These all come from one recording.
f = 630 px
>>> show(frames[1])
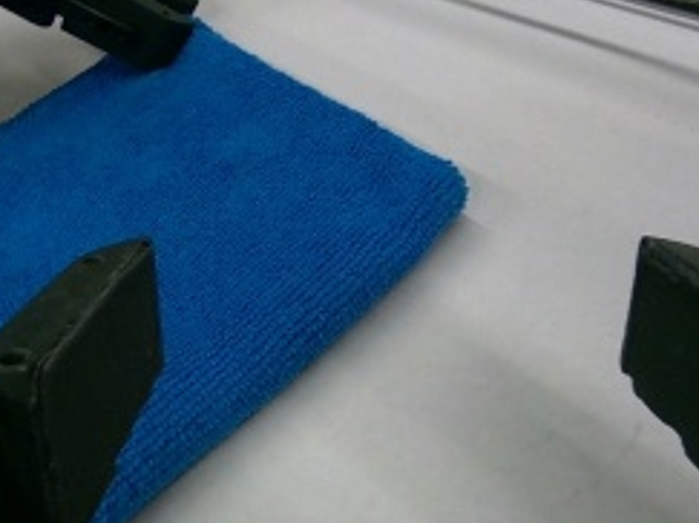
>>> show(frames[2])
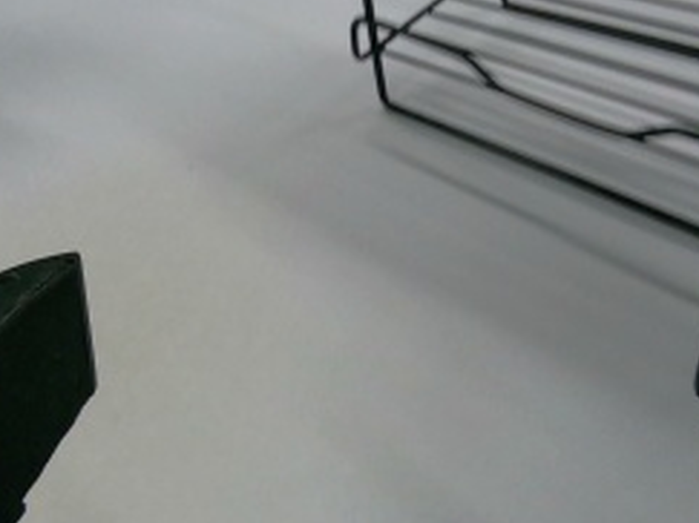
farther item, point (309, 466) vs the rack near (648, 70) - The rack near (648, 70)
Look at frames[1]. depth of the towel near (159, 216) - 18cm
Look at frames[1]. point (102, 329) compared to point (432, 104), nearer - Point (102, 329)
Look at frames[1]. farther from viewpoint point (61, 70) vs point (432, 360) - Point (61, 70)
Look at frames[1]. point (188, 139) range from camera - 20cm
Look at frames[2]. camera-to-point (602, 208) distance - 24cm
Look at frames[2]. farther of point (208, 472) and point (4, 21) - Point (4, 21)
